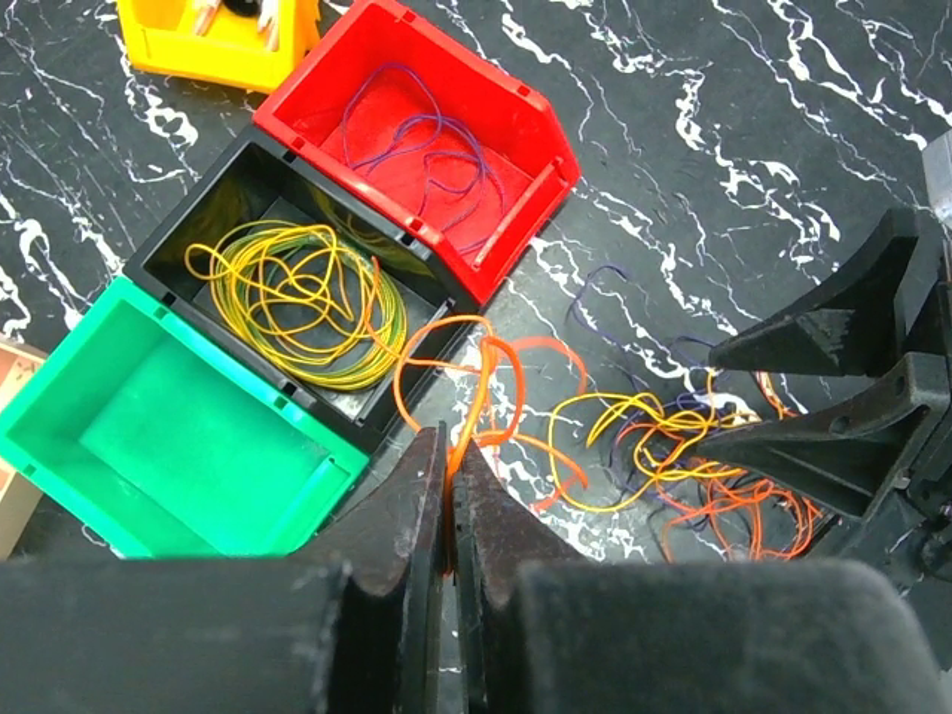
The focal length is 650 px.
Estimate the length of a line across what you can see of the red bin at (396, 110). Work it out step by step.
Real span ≈ 18.2 cm
Edge pixels: (319, 46), (542, 224)
Span in pixels = √((542 − 319)² + (224 − 46)²) = 285 px
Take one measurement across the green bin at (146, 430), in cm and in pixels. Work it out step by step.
Real span ≈ 11.9 cm
Edge pixels: (107, 539), (239, 363)
Span in pixels = √((239 − 107)² + (539 − 363)²) = 220 px
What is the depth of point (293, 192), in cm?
43.6
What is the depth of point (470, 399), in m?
0.451
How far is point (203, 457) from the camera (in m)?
0.433
